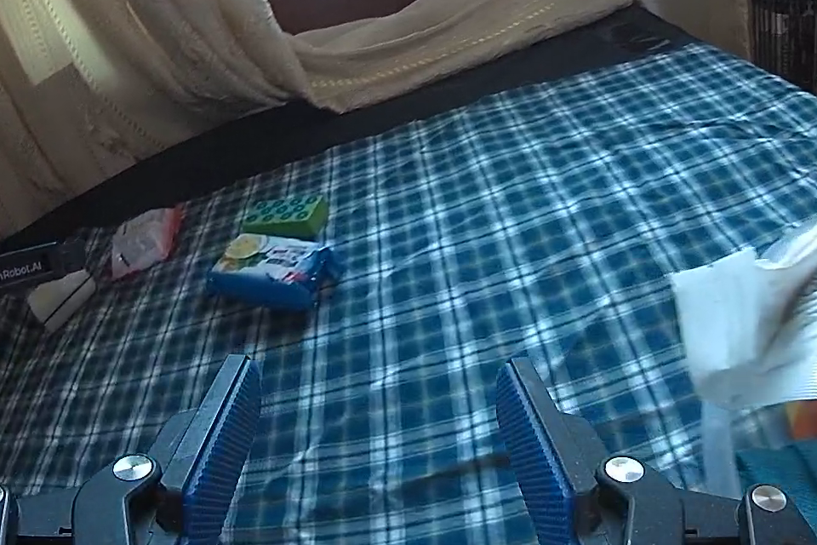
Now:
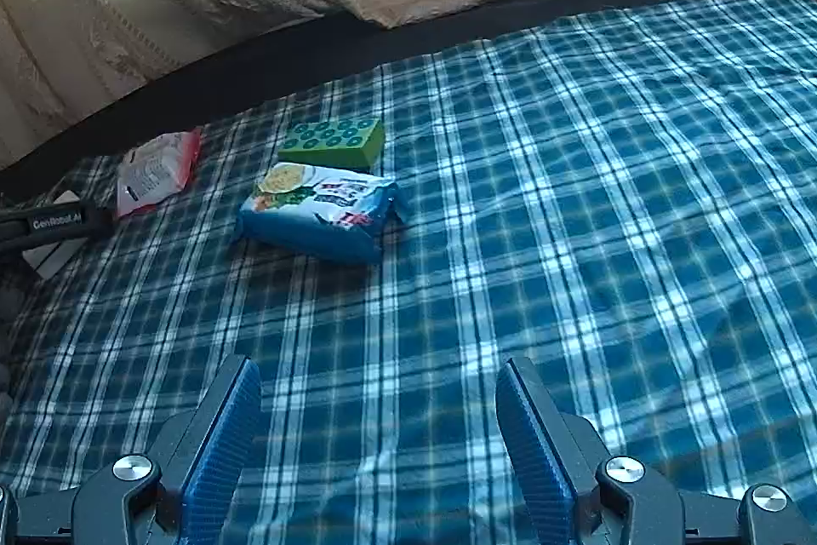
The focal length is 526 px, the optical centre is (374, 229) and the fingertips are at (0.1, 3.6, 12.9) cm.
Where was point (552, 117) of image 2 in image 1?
[463, 186]
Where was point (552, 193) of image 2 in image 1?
[453, 249]
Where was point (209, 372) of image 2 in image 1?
[185, 397]
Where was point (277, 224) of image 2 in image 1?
[239, 283]
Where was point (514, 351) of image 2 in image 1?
[409, 371]
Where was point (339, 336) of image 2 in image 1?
[283, 366]
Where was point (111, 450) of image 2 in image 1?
[107, 459]
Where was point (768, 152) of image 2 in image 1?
[643, 199]
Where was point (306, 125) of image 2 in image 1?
[267, 202]
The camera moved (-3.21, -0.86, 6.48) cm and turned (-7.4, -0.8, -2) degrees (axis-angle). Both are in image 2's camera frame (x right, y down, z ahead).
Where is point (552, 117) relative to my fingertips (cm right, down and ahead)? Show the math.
Same point in image 1: (463, 186)
Lens distortion: too large to triangulate
Depth ≈ 27.3 cm
Right of the camera ≈ 9.8 cm
Down from the camera ≈ -6.2 cm
Offset = (right, down, depth) - fingertips = (9.8, -6.2, 27.3) - (0.1, 3.6, 12.9) = (9.7, -9.8, 14.4) cm
Is that point where the fingertips would close? no
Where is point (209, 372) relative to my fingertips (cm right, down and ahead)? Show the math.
Same point in image 1: (185, 397)
Lens distortion: too large to triangulate
Depth ≈ 22.4 cm
Right of the camera ≈ -7.5 cm
Down from the camera ≈ 6.5 cm
Offset = (right, down, depth) - fingertips = (-7.5, 6.5, 22.4) - (0.1, 3.6, 12.9) = (-7.6, 2.9, 9.5) cm
Is that point where the fingertips would close? no
